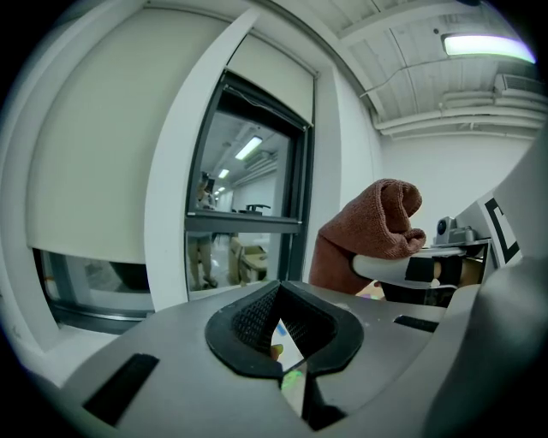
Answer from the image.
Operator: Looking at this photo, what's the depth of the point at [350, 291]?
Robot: About 4.3 inches
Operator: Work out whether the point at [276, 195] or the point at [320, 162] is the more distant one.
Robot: The point at [276, 195]
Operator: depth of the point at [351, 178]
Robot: About 32.2 inches
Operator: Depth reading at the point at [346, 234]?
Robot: About 3.8 inches
